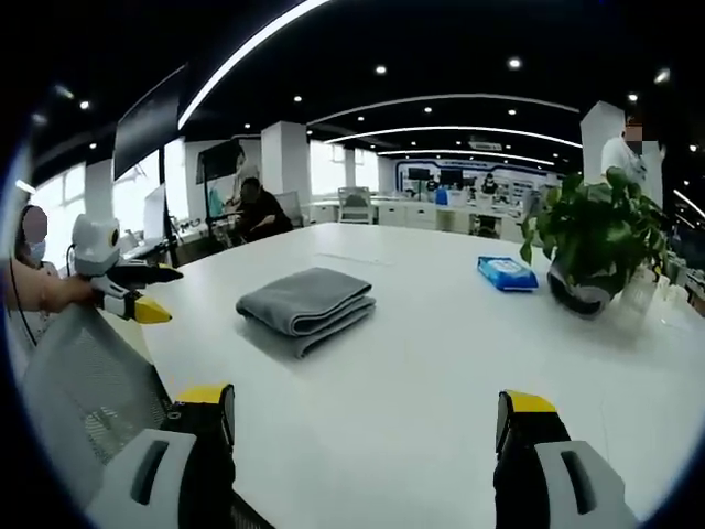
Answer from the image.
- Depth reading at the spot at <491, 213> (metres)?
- 2.54 m
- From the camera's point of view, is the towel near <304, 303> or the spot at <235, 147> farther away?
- the spot at <235, 147>
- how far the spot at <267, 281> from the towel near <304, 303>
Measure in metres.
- 0.26 m
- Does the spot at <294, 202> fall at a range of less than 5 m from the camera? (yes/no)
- yes
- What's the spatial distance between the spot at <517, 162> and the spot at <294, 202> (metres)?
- 5.85 m
